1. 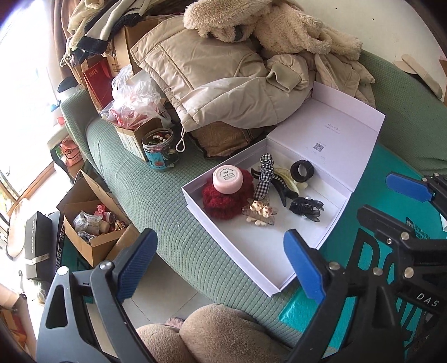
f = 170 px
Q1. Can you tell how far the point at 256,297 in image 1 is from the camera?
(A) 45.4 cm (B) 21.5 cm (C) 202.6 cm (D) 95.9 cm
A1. B

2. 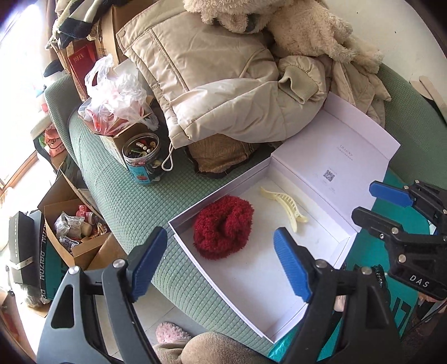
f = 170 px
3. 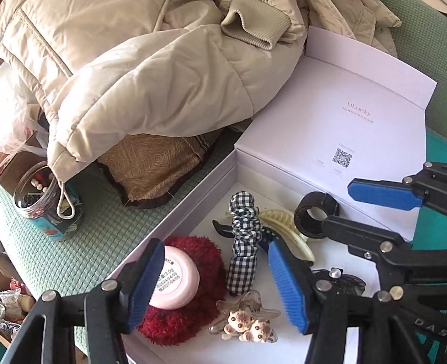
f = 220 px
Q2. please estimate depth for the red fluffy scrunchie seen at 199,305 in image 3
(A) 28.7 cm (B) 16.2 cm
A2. B

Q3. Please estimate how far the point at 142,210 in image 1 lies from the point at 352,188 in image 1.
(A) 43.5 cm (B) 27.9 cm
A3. A

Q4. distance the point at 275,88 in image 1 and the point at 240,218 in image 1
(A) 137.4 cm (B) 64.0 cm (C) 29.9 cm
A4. C

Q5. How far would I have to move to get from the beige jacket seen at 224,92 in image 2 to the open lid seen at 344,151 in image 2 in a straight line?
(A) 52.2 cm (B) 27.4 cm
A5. B

